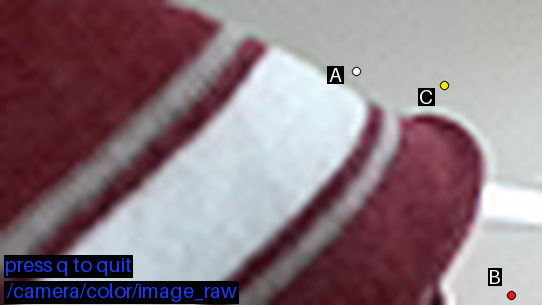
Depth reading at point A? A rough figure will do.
327 mm
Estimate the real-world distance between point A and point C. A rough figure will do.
54 mm
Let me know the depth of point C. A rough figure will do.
341 mm
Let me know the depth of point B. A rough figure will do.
317 mm
